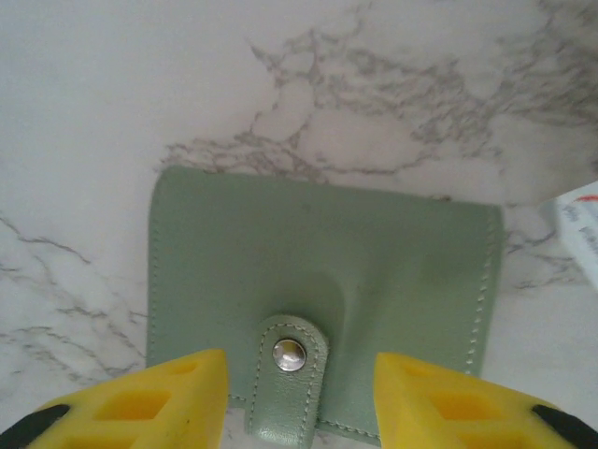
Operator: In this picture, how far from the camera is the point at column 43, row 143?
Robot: 15.3 cm.
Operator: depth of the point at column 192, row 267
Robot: 12.3 cm.
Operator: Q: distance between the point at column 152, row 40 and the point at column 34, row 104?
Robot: 6.1 cm.
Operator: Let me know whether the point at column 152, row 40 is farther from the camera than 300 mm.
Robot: No.
